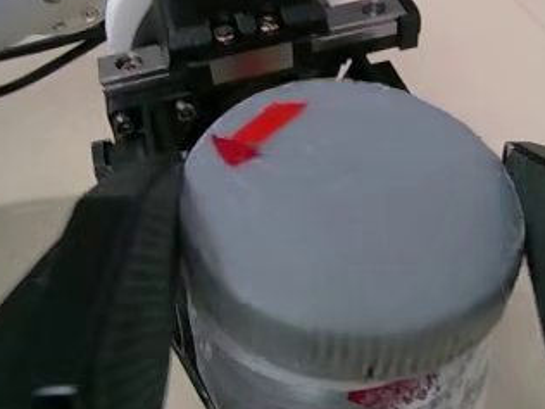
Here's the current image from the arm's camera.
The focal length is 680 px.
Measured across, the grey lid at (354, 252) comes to 47 millimeters.
